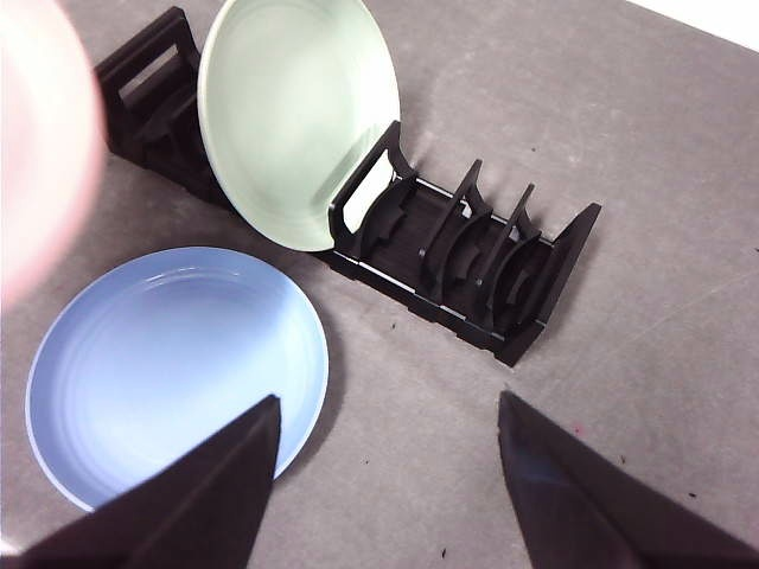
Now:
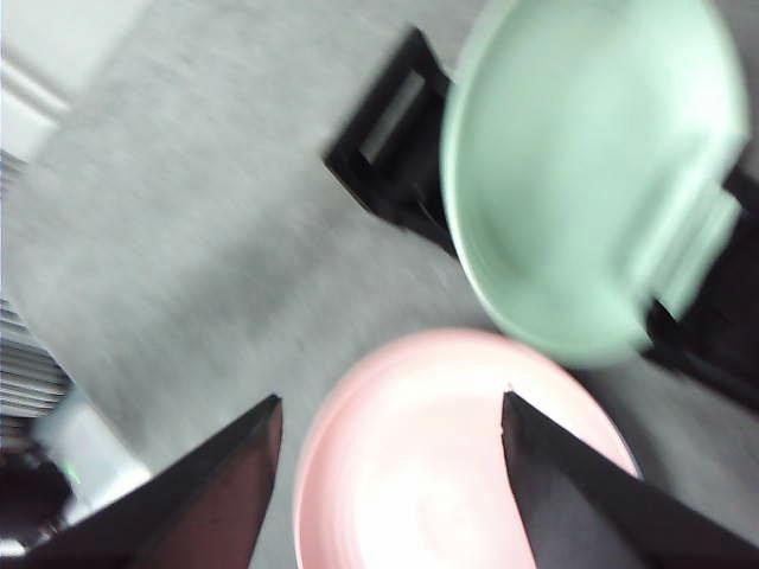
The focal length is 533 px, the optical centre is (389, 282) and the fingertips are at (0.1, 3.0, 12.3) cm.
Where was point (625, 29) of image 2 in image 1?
[330, 34]
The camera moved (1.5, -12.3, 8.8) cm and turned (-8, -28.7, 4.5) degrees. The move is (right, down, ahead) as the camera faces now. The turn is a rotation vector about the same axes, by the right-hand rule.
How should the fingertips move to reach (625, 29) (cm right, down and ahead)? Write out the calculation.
Match in image 1: (330, 34)
Lens distortion: small
Corrected for the turn = (330, 34) rotated by (8, 28.7, -4.5) degrees = (589, -91)
Disparity in y = -91 - 29 = -120 px
Pixels from centre = -91 - 282 = -373 px
Depth = (focal length × move down - pixels from centre × move ahead) / disparity = (533 × (-12.3) - (-373) × 8.8) / (-120) = (-6555.9 - (-3282.4)) / (-120) = -3273.5 / (-120) = 27.3 cm
Right of the camera = (x - centre x) × depth / focal length = (625 - 389) × 27.3 / 533 = 12.1 cm
Down from the camera = (y - centre y) × depth / focal length = (29 - 282) × 27.3 / 533 = -13.0 cm
Offset = (right, down, depth) - fingertips = (12.1, -13.0, 27.3) - (0.1, 3.0, 12.3) = (12.0, -16.0, 15.0) cm
Between the fingers? no
